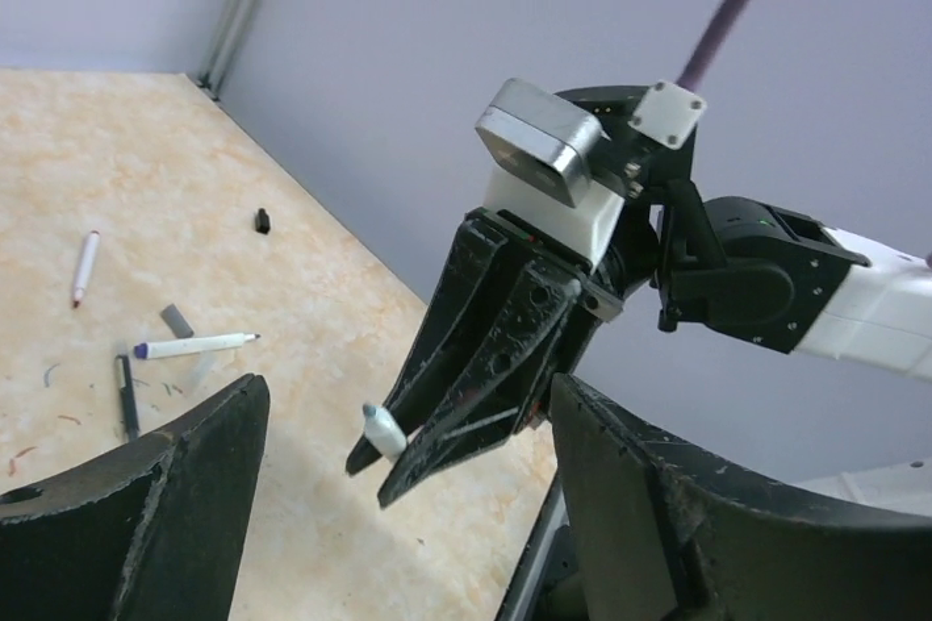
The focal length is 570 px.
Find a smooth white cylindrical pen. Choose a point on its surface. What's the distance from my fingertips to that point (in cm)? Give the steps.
Where the fingertips would meet: pixel (408, 390), depth ~ 14.9 cm
Smooth white cylindrical pen: pixel (192, 345), depth ~ 46.6 cm
Forward = object depth - fingertip depth = 46.6 - 14.9 = 31.7 cm
Right of the fingertips ~ -17.8 cm
Down from the fingertips ~ 0.5 cm
Distance = sqrt(forward**2 + right**2 + down**2) = sqrt(31.7**2 + (-17.8)**2 + 0.5**2) = 36.4 cm
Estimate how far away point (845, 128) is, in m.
0.54
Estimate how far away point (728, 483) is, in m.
0.08
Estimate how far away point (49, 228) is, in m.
0.47
